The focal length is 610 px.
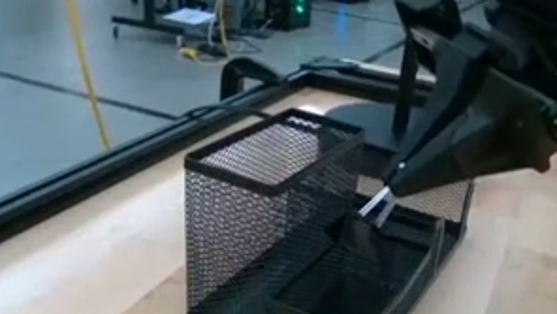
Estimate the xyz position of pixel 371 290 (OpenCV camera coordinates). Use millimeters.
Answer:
(56, 80, 357)

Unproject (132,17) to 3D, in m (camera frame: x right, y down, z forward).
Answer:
(-1.114, -1.064, 5.035)

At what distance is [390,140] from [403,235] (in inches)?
8.56

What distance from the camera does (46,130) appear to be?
3.011 metres

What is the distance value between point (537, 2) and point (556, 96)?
0.145ft

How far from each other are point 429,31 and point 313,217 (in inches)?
5.13

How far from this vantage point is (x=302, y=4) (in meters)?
5.446

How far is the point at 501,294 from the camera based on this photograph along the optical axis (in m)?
0.379

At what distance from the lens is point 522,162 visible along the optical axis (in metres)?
0.308

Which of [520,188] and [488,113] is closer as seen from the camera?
[488,113]

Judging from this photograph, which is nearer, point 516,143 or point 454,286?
point 516,143

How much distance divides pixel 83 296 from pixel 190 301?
0.235 ft

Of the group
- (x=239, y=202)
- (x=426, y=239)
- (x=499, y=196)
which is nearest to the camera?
(x=239, y=202)

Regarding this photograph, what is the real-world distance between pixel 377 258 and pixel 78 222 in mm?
212

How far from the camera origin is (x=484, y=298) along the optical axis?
0.376 meters

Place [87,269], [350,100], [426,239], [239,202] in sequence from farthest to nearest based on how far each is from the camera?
[350,100], [87,269], [426,239], [239,202]

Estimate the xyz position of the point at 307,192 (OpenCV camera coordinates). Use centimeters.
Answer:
(1.5, 1.9, 31.1)

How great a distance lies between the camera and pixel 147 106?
3391 millimetres

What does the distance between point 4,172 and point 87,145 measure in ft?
1.319

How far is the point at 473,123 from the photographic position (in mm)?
299

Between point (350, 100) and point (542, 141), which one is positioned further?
point (350, 100)

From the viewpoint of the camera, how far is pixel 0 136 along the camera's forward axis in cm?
292.5

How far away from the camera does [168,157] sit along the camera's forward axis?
55.3 cm
